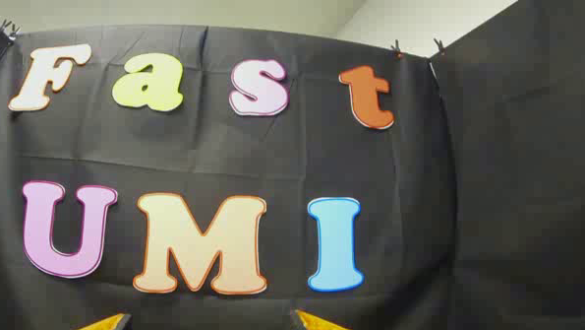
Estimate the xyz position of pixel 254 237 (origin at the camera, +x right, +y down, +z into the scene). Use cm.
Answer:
(-9.7, 21.6, 83.6)

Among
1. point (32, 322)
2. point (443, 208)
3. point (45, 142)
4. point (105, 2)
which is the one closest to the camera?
point (32, 322)

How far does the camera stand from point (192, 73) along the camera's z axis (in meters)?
1.005

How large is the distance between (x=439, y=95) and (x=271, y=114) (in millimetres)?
782

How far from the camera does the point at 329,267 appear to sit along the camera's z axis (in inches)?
34.24

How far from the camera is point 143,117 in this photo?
2.878 ft

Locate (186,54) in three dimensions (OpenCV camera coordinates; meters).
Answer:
(-0.342, -0.445, 1.030)

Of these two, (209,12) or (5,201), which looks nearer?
(5,201)

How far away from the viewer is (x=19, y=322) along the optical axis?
1.754 feet

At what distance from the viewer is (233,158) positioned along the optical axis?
918mm

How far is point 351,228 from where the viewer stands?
936 millimetres

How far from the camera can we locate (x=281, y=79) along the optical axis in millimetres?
1106

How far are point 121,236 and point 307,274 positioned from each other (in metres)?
0.514

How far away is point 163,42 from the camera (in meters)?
1.026

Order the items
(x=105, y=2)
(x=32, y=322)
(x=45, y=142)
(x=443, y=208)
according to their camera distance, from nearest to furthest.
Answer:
(x=32, y=322) → (x=45, y=142) → (x=443, y=208) → (x=105, y=2)

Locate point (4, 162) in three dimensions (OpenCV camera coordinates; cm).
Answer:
(-81.9, -3.6, 66.7)

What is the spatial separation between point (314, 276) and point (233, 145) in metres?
0.481

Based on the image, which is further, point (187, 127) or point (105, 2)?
point (105, 2)

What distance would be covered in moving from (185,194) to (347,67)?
0.831 metres

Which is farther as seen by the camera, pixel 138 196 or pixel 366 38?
pixel 366 38

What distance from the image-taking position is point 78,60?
2.894ft

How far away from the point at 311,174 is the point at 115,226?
1.901 ft

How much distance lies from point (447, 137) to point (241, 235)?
911 millimetres
